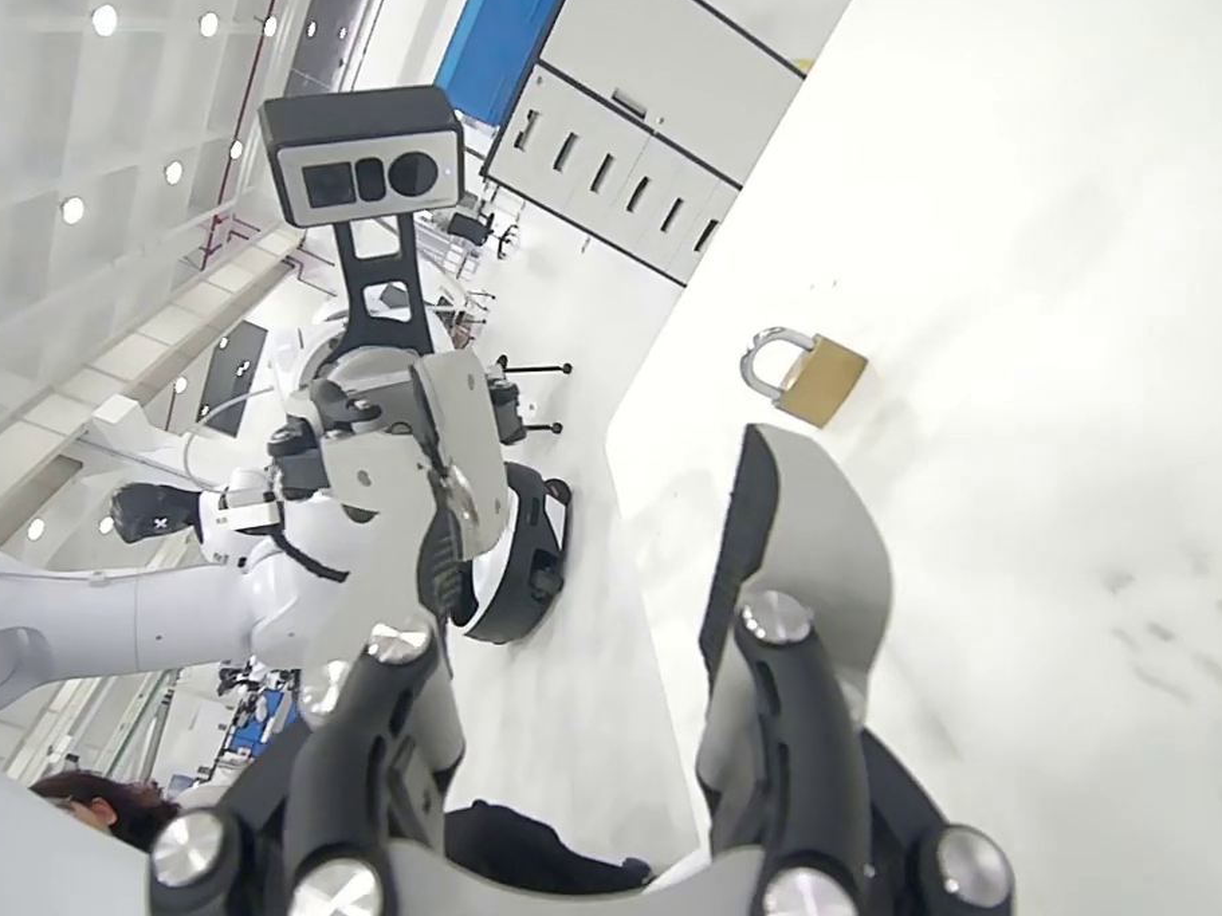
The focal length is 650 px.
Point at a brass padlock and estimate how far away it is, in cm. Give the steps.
Pixel: (817, 377)
Opposite edges: (780, 409), (817, 334)
Size in the image = √((817 − 780)² + (409 − 334)²) = 84 px
True size ≈ 4.1 cm
Distance from the camera = focal length × true size ÷ size in the image = 650 × 4.1 ÷ 84 = 31.7 cm
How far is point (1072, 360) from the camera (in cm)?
22.3
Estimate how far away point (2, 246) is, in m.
3.799
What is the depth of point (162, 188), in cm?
504.3
